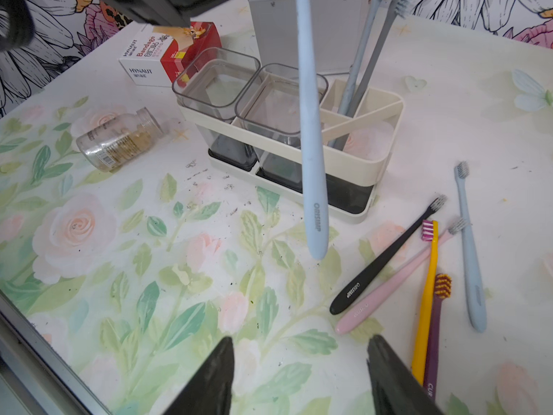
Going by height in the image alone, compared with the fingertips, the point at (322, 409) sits lower.
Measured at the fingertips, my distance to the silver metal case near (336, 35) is 393 mm.
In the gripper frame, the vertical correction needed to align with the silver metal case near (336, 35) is 138 mm up.
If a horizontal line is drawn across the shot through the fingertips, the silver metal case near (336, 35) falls above it.
